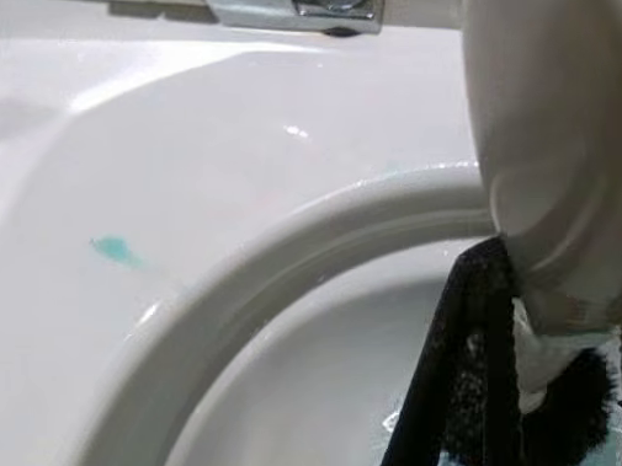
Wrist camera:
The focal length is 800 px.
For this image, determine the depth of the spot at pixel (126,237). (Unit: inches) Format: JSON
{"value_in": 11.2}
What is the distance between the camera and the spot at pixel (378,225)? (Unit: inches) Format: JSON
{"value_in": 11.3}
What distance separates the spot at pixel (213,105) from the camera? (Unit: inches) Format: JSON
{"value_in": 11.3}
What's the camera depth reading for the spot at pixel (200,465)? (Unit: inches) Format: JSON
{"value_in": 12.9}
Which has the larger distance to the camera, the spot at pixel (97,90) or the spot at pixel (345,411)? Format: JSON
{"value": "spot at pixel (345,411)"}
